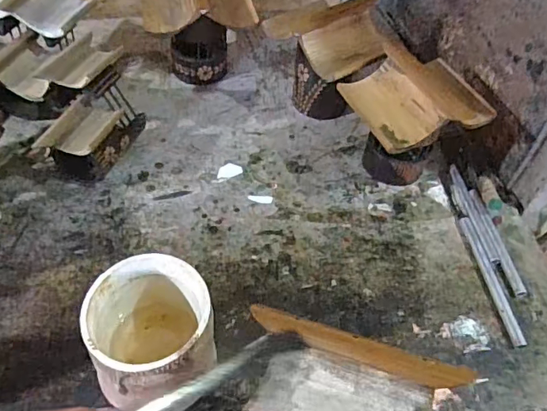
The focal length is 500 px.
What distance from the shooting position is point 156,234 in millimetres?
562

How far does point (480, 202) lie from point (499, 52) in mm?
191

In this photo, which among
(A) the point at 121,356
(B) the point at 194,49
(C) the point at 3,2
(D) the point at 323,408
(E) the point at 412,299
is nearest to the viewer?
(D) the point at 323,408

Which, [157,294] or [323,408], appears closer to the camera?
[323,408]

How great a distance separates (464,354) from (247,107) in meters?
0.425

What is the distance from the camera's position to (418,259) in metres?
0.565

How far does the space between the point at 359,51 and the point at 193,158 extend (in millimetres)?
250

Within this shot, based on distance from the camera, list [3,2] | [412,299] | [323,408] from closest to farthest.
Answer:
1. [323,408]
2. [412,299]
3. [3,2]

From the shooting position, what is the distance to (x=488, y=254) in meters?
0.570

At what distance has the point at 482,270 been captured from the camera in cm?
55.5

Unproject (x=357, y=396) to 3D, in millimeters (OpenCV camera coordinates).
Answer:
(49, 111, 289)

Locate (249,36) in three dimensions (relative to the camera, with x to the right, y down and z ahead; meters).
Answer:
(-0.040, -0.278, 0.819)

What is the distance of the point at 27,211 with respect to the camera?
566 mm

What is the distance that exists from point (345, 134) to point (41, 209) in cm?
39.9

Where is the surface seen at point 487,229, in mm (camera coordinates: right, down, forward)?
(254, 29, 589)

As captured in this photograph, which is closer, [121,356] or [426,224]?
[121,356]

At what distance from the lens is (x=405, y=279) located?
548 mm

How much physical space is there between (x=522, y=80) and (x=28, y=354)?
2.004 ft

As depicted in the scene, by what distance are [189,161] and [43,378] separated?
0.301 m

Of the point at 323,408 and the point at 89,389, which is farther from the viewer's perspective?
the point at 89,389

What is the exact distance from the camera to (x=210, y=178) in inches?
24.40

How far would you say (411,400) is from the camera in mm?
285

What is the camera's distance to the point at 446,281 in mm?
551
